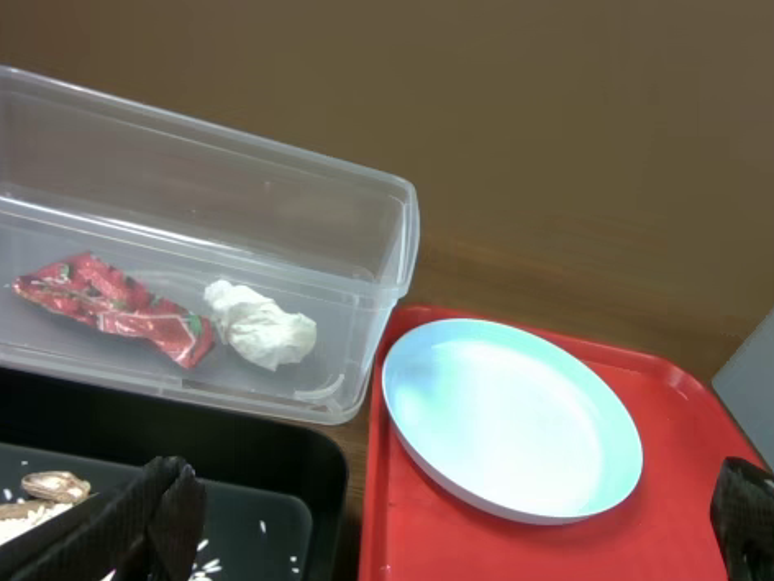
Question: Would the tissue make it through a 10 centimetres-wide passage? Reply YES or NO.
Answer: YES

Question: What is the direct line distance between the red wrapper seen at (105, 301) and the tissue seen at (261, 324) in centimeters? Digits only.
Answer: 8.6

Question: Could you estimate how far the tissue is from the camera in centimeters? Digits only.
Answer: 29.7

